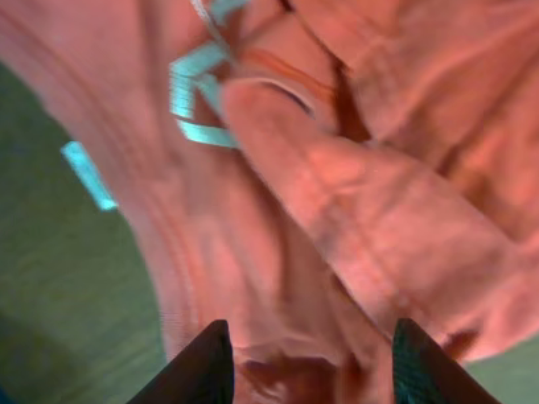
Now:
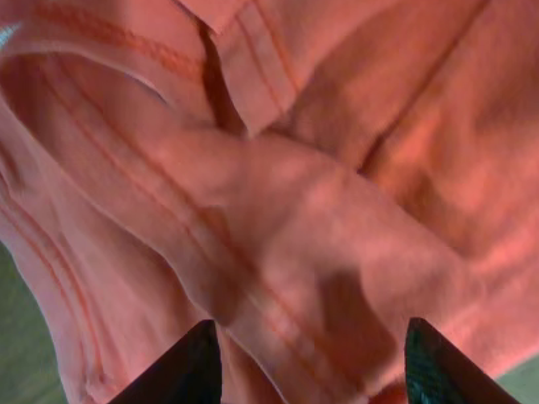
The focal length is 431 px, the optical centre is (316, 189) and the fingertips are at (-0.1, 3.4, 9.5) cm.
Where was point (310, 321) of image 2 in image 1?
[405, 281]
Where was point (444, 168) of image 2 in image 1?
[502, 173]
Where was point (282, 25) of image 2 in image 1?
[403, 68]
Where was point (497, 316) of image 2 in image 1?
[534, 286]
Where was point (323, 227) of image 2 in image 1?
[417, 213]
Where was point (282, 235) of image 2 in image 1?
[389, 217]
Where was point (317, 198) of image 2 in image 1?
[414, 192]
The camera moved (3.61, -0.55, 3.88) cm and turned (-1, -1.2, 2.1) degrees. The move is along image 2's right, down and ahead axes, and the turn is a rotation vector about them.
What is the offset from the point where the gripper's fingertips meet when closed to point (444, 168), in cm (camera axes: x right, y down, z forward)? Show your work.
In image 1: (502, 173)
Lens distortion: small
Without the rotation = (502, 173) rotated by (1, 1.2, -2.1) degrees = (512, 158)
Shift in x = 512 - 444 = 68 px
Pixels from centre = 512 - 316 = 196 px
Depth = (focal length × move right - pixels from centre × move ahead) / shift = (431 × 3.61 - 196 × 3.88) / 68 = (1555.91 - 760.48) / 68 = 795.43 / 68 = 11.7 cm
Right of the camera = (x - centre x) × depth / focal length = (444 - 316) × 11.7 / 431 = 3.5 cm
Down from the camera = (y - centre y) × depth / focal length = (168 - 189) × 11.7 / 431 = -0.6 cm
Offset = (right, down, depth) - fingertips = (3.5, -0.6, 11.7) - (-0.1, 3.4, 9.5) = (3.6, -4.0, 2.2) cm
Would closing now pinch that exact spot? no
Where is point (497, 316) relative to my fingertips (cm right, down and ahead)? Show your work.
In image 1: (534, 286)
Lens distortion: small
Without the rotation = (534, 286) rotated by (1, 1.2, -2.1) degrees = (548, 271)
Shift in x = 548 - 497 = 51 px
Pixels from centre = 548 - 316 = 232 px
Depth = (focal length × move right - pixels from centre × move ahead) / shift = (431 × 3.61 - 232 × 3.88) / 51 = (1555.91 - 900.16) / 51 = 655.75 / 51 = 12.9 cm
Right of the camera = (x - centre x) × depth / focal length = (497 - 316) × 12.9 / 431 = 5.4 cm
Down from the camera = (y - centre y) × depth / focal length = (316 - 189) × 12.9 / 431 = 3.8 cm
Offset = (right, down, depth) - fingertips = (5.4, 3.8, 12.9) - (-0.1, 3.4, 9.5) = (5.5, 0.4, 3.4) cm
Would closing now pinch that exact spot? no
